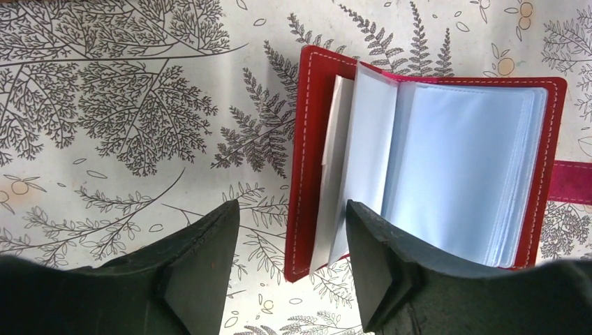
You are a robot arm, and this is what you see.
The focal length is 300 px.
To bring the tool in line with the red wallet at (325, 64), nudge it right.
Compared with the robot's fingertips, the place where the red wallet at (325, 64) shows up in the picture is higher.
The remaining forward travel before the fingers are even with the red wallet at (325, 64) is 3.5 centimeters.
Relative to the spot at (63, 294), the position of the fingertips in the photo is higher.
